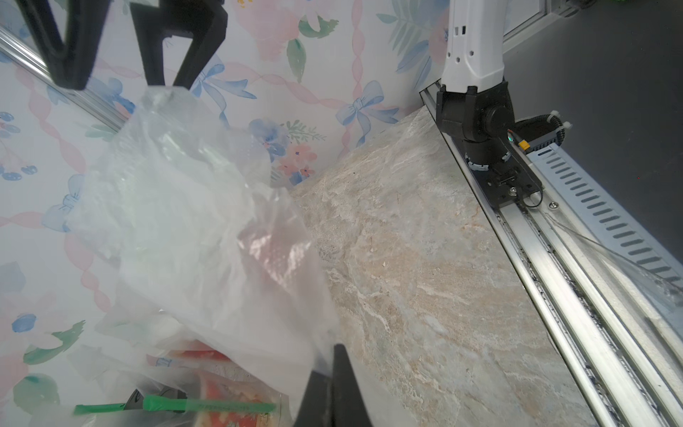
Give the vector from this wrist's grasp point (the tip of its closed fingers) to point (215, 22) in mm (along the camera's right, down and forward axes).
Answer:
(-90, -186, 83)

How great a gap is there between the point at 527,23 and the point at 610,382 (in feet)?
2.191

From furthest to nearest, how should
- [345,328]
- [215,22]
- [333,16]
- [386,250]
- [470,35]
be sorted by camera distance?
[333,16], [386,250], [345,328], [470,35], [215,22]

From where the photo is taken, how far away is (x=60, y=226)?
1.707 ft

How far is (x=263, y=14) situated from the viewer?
51.9 centimetres

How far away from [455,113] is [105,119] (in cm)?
87.2

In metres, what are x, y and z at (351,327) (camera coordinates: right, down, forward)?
(0.027, 0.183, 0.423)

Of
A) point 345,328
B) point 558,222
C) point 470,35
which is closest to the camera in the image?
point 470,35

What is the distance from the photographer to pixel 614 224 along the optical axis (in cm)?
29.5

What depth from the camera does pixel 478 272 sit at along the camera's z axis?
0.352m

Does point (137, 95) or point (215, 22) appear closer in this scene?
point (215, 22)

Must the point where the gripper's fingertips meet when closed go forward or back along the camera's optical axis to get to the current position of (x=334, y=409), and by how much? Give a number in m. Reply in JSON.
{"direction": "back", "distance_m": 0.026}

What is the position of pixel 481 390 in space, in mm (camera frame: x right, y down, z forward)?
(175, 194, 287)

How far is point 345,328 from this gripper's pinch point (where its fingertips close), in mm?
361

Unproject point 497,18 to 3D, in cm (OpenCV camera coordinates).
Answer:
(19.1, -22.1, 28.4)

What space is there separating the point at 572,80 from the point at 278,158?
2.344ft

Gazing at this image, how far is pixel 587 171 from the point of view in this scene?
338 millimetres

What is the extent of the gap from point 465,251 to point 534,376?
0.162m

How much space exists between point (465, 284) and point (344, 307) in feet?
0.700

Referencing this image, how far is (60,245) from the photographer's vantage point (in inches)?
20.02

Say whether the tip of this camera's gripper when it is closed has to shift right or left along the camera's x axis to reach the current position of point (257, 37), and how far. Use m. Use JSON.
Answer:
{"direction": "left", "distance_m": 0.181}

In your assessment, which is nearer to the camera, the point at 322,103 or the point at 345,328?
the point at 345,328

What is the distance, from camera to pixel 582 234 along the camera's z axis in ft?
1.008

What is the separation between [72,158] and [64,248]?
0.217 m

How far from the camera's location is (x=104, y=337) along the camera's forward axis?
50.5cm

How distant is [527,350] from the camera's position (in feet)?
0.927
